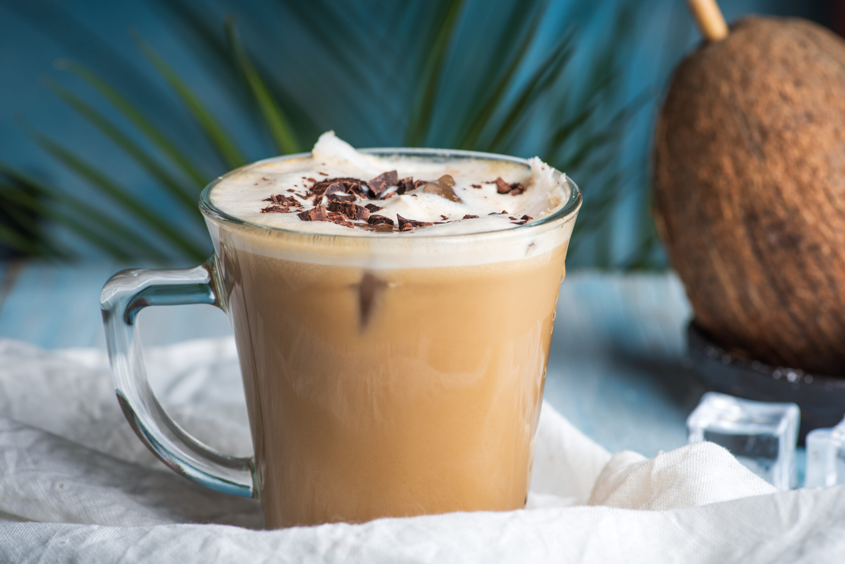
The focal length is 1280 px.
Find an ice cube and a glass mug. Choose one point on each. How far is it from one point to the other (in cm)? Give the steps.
Ice cube: at (750, 434), depth: about 39.0 cm
Glass mug: at (364, 361), depth: about 28.5 cm
Difference in the image plane: about 11.7 cm
Depth difference = 39.0 - 28.5 = 10.5 cm
Distance = sqrt(difference in the image plane^2 + depth difference^2) = sqrt(11.7^2 + 10.5^2) = 15.7 cm
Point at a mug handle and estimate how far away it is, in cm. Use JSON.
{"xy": [137, 382], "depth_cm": 31.7}
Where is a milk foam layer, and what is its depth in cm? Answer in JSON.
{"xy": [407, 205], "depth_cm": 29.0}
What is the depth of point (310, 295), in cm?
28.1
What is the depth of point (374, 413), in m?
0.289
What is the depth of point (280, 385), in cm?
29.7
